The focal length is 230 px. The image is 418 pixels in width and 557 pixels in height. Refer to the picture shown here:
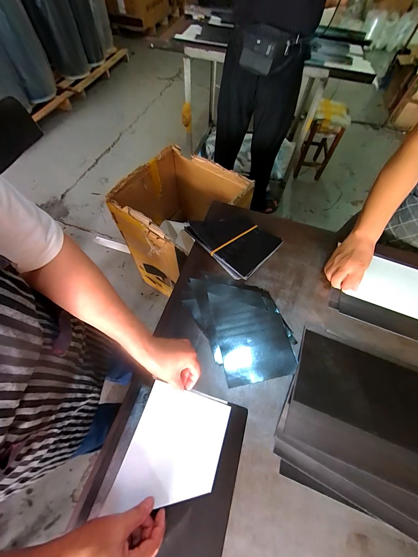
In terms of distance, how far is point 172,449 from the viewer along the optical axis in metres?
0.381

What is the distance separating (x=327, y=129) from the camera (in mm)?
1535

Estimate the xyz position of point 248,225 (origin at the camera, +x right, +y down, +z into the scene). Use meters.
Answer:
(0.102, -0.137, 0.586)

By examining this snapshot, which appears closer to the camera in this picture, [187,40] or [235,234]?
[235,234]

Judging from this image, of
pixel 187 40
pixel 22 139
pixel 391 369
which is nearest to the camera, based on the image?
pixel 391 369

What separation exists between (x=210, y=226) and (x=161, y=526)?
1.812 feet

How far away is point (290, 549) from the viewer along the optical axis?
12.85 inches

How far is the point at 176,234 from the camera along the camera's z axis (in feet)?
4.059

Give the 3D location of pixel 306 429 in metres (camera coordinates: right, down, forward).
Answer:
(0.170, 0.263, 0.395)

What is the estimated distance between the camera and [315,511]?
0.348 meters

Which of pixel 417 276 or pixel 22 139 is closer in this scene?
pixel 417 276

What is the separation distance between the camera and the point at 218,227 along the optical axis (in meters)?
0.585

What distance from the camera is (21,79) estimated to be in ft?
5.701

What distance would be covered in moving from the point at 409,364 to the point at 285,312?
0.251 metres

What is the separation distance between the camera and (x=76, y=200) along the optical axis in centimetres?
162.9

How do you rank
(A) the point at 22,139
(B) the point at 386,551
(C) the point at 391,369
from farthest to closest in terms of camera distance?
(A) the point at 22,139, (C) the point at 391,369, (B) the point at 386,551

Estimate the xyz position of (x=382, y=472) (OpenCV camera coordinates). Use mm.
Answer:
(282, 316, 370)

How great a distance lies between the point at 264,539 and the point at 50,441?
1.233 feet

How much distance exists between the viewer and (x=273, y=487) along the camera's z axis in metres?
0.359

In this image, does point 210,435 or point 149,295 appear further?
point 149,295

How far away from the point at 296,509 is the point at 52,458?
49.7cm

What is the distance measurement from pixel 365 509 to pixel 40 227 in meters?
0.607

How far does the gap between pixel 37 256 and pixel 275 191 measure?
5.449 ft
